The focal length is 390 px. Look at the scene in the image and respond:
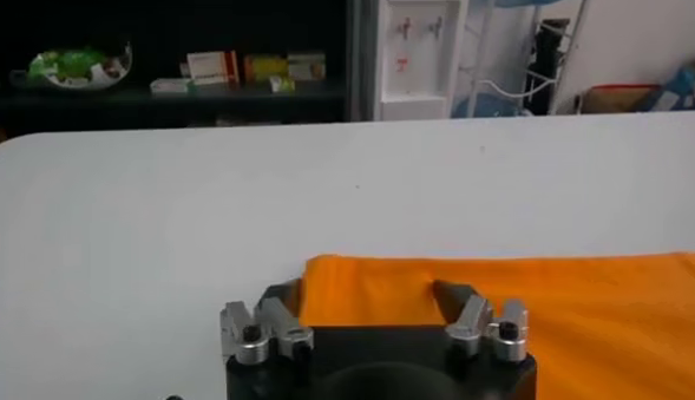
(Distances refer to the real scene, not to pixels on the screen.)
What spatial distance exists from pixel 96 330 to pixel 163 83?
140.1 centimetres

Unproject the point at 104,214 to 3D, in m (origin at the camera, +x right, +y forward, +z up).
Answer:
(-0.185, 0.293, -0.011)

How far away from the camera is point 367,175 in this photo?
0.34 m

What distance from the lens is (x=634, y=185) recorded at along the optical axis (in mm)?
329

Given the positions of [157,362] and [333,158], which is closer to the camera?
[157,362]

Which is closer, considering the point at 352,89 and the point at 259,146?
the point at 259,146

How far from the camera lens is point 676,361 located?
197mm

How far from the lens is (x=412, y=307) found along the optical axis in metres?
0.23

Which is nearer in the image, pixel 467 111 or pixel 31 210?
pixel 31 210

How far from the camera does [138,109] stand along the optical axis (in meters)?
1.63

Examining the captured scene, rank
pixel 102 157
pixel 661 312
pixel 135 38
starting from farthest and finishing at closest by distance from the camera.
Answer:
1. pixel 135 38
2. pixel 102 157
3. pixel 661 312

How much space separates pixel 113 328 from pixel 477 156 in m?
0.31

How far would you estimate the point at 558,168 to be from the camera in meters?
0.35

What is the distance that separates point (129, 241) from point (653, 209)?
39.2 centimetres

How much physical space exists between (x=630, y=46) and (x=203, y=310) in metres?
2.17

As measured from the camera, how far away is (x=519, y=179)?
0.33 m

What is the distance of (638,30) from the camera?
5.580 feet

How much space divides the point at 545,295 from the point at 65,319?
0.914 feet

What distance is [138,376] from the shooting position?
18.9 cm

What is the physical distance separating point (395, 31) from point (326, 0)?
37.5 centimetres

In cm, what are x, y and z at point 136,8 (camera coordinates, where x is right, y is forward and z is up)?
(-76.5, 139.6, 69.1)

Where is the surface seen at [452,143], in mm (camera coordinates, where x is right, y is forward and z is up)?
(104, 387, 56)

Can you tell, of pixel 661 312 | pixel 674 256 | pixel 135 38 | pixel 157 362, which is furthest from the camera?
pixel 135 38
